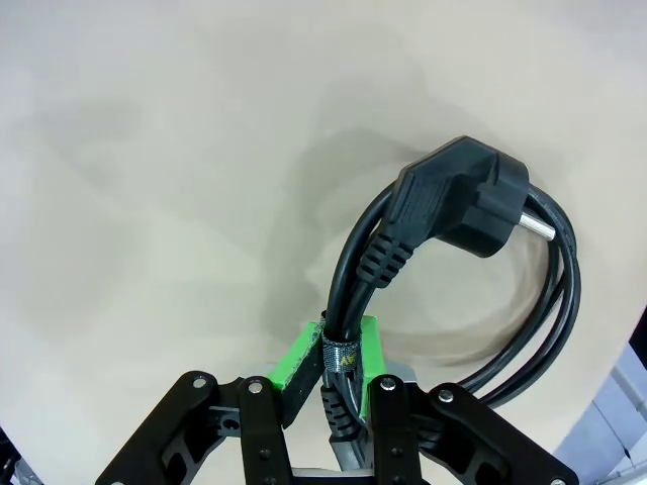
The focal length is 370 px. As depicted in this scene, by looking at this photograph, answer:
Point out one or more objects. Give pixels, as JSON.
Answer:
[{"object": "plugged power cord", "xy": [460, 202]}]

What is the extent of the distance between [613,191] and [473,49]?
114mm

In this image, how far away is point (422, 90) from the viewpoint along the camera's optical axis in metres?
0.14

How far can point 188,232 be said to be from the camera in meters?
0.17

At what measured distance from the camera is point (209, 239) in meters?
0.17

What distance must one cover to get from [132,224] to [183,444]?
11.6 centimetres

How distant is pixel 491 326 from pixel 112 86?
9.16 inches

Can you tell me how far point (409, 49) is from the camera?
0.13 metres

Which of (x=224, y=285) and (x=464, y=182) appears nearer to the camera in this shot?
(x=464, y=182)

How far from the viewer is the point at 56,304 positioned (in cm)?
18.4

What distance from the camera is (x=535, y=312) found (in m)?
0.18

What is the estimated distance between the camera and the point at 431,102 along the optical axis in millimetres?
141

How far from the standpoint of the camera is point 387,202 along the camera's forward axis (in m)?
0.12

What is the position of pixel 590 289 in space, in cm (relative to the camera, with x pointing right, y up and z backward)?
(16.5, -2.3, -18.4)

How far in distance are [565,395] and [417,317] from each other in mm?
163

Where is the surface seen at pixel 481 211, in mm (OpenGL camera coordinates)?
(53, 14, -115)

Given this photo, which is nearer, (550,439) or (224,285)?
(224,285)

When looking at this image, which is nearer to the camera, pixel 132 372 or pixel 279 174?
pixel 279 174
